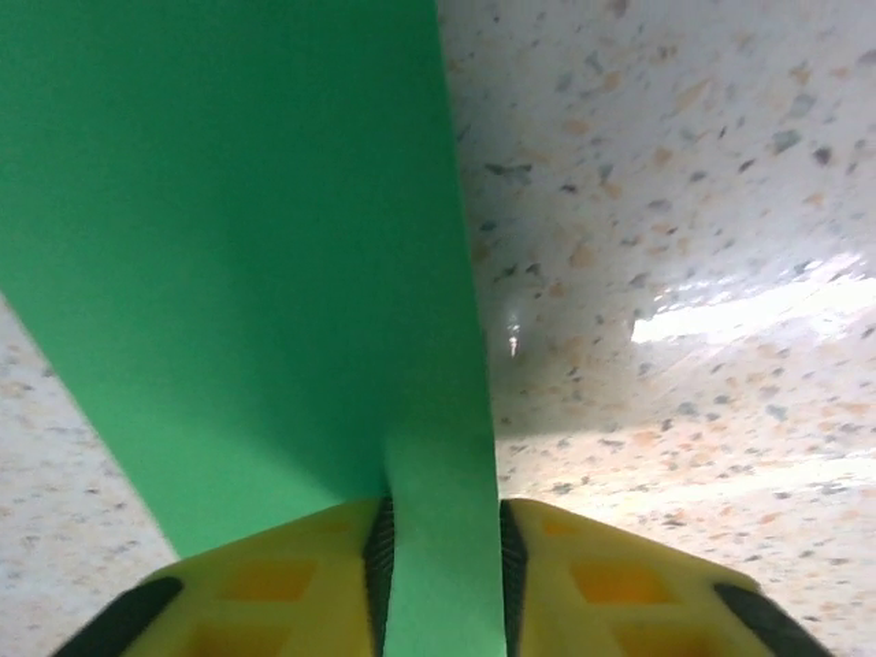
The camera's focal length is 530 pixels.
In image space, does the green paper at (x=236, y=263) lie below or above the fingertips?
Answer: Above.
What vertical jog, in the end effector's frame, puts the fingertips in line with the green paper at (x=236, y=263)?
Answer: 41 mm up.
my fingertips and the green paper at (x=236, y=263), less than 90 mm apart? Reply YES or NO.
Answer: YES.
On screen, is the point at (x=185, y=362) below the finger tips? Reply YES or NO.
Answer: NO.
